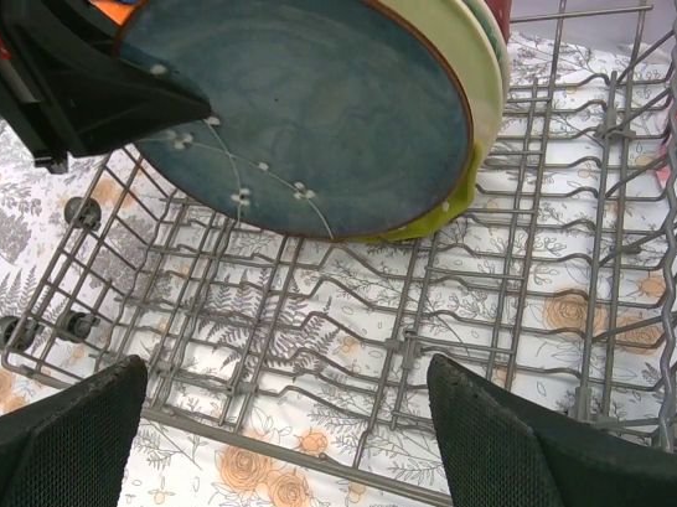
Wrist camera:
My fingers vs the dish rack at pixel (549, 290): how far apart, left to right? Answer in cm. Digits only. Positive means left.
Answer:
-19.0
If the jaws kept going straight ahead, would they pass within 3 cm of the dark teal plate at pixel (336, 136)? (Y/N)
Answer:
N.
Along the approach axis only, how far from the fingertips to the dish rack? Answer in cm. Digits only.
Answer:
15.3
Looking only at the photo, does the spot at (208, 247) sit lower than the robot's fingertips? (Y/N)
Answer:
N.
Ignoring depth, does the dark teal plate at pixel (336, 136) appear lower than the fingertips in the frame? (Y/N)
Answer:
N.
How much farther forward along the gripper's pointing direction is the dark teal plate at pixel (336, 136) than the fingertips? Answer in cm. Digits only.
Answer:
17.7
